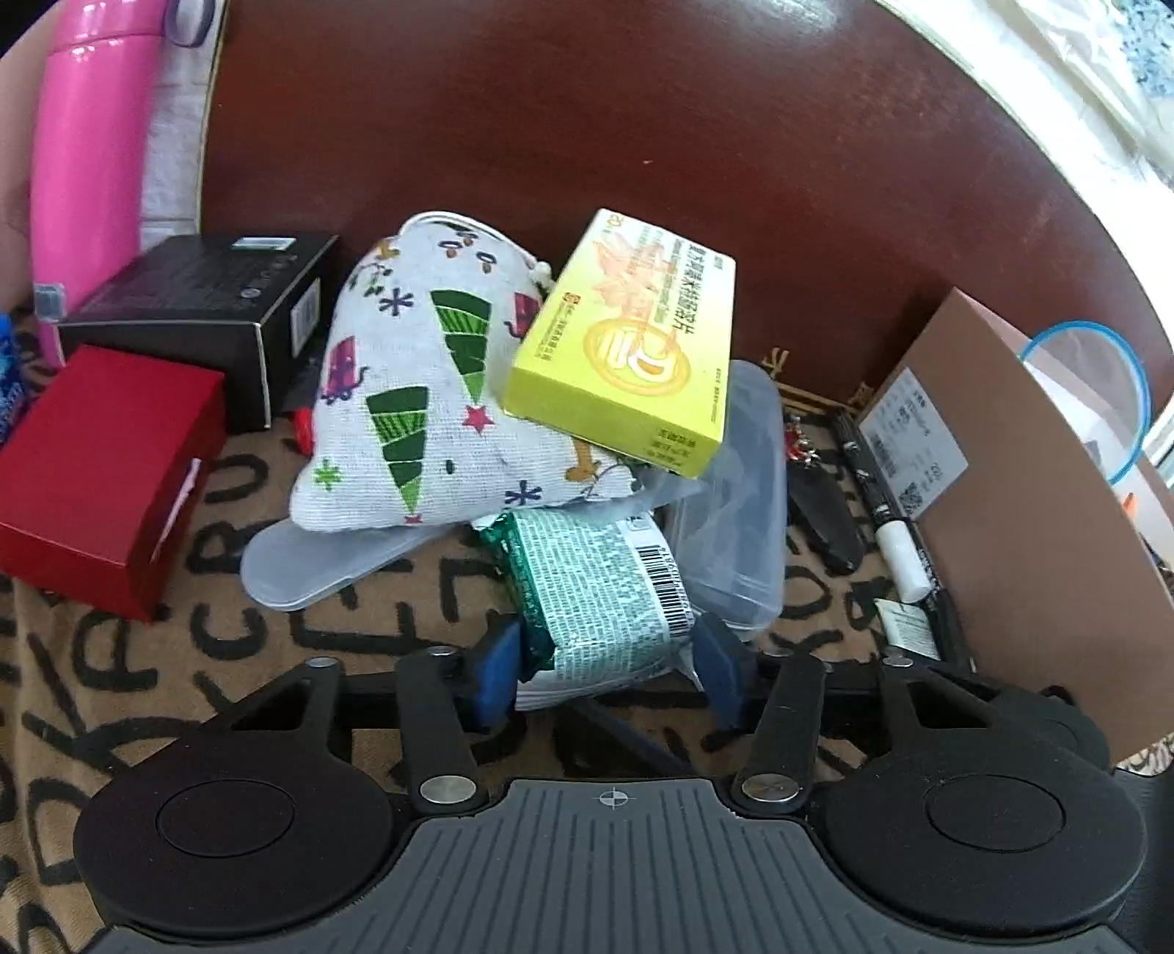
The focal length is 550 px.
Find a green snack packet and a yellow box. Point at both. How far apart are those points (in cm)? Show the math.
Green snack packet: at (602, 588), depth ≈ 16.1 cm
Yellow box: at (632, 346), depth ≈ 17.3 cm
Difference across the image ≈ 7.6 cm
Depth difference = 17.3 - 16.1 = 1.2 cm
Total distance = sqrt(difference across the image^2 + depth difference^2) = sqrt(7.6^2 + 1.2^2) = 7.7 cm
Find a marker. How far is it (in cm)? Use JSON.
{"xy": [892, 529], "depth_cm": 26.0}
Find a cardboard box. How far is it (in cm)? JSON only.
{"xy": [1028, 514], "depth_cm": 20.7}
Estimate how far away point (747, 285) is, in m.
0.27
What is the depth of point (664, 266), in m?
0.21
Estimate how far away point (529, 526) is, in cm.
16.9
